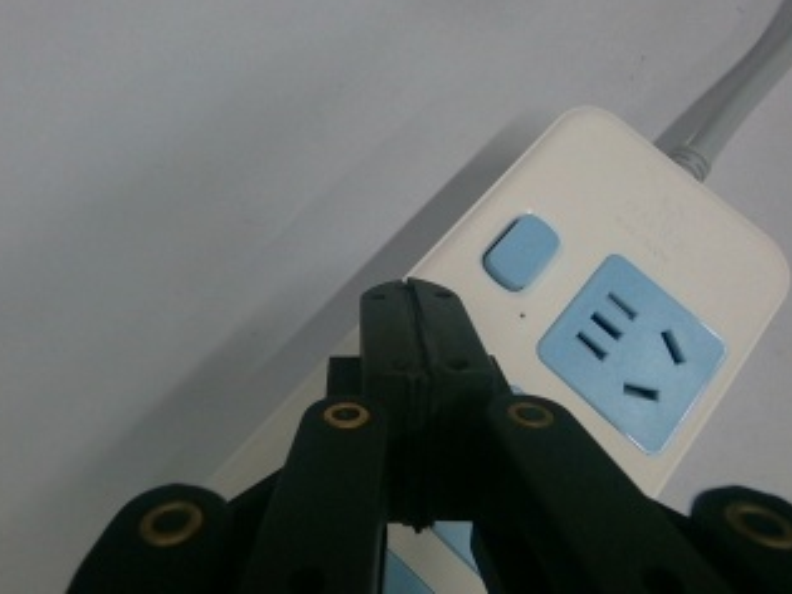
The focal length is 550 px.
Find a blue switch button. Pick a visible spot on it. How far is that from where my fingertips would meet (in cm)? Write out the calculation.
Where the fingertips would meet: pixel (404, 323), depth ≈ 11.2 cm
Blue switch button: pixel (519, 252), depth ≈ 12.5 cm
Forward = object depth - fingertip depth = 12.5 - 11.2 = 1.3 cm
Right of the fingertips ≈ 2.8 cm
Down from the fingertips ≈ -1.5 cm
Distance = √(forward² + right² + down²) = √(1.3² + 2.8² + (-1.5)²) = 3.4 cm
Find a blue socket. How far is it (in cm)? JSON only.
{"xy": [632, 353], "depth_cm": 12.0}
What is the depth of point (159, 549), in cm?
5.1
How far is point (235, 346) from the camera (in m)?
0.141
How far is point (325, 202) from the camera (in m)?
0.156
